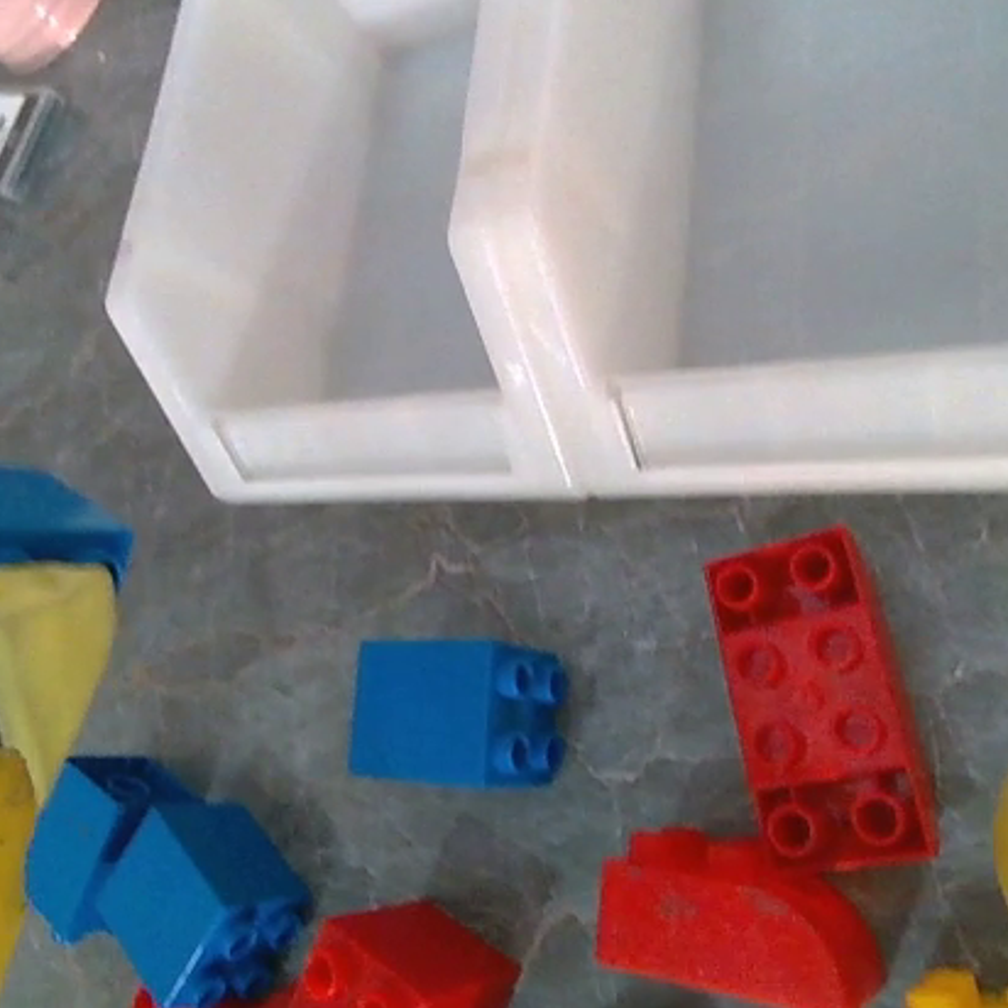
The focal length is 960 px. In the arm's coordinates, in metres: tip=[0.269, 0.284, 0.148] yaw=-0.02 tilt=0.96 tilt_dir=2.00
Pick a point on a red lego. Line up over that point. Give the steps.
Red lego: at (703, 916)
Spot straight below the gripper: (832, 802)
Offset right in the picture ≈ -0.022 m
Offset up in the picture ≈ -0.019 m
Picture right, in the arm's axes = (cos(yaw), sin(yaw)) = (cos(-0.02), sin(-0.02)) = (1.000, -0.020)
Picture up, in the arm's axes = (-sin(yaw), cos(yaw)) = (0.020, 1.000)
Move = offset right · picture right + offset up · picture up = -0.022 · (1.000, -0.020) + (-0.019) · (0.020, 1.000) = (-0.022, -0.019) m
Goal = tip + move = (0.269, 0.284) + (-0.022, -0.019) = (0.247, 0.265) m
Distance to move = √((-0.022)² + (-0.019)²) = 0.029 m
Lined up before moving (within 0.02 m)? 0.029 ≥ 0.02, so no
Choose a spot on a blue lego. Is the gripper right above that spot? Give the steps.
Blue lego: at (446, 713)
Spot straight below the gripper: (832, 802)
Offset right in the picture ≈ -0.079 m
Offset up in the picture ≈ 0.019 m
Picture right, in the arm's axes = (cos(yaw), sin(yaw)) = (cos(-0.02), sin(-0.02)) = (1.000, -0.020)
Picture up, in the arm's axes = (-sin(yaw), cos(yaw)) = (0.020, 1.000)
Move = offset right · picture right + offset up · picture up = -0.079 · (1.000, -0.020) + 0.019 · (0.020, 1.000) = (-0.079, 0.021) m
Goal = tip + move = (0.269, 0.284) + (-0.079, 0.021) = (0.190, 0.305) m
Distance to move = √((-0.079)² + 0.021²) = 0.082 m
Lined up (within 0.02 m)? 0.082 ≥ 0.02, so no
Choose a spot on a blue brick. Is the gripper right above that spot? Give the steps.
Blue brick: at (201, 899)
Spot straight below the gripper: (832, 802)
Offset right in the picture ≈ -0.152 m
Offset up in the picture ≈ -0.021 m
Picture right, in the arm's axes = (cos(yaw), sin(yaw)) = (cos(-0.02), sin(-0.02)) = (1.000, -0.020)
Picture up, in the arm's axes = (-sin(yaw), cos(yaw)) = (0.020, 1.000)
Move = offset right · picture right + offset up · picture up = -0.152 · (1.000, -0.020) + (-0.021) · (0.020, 1.000) = (-0.152, -0.018) m
Goal = tip + move = (0.269, 0.284) + (-0.152, -0.018) = (0.117, 0.266) m
Distance to move = √((-0.152)² + (-0.018)²) = 0.153 m
Lined up (within 0.02 m)? 0.153 ≥ 0.02, so no
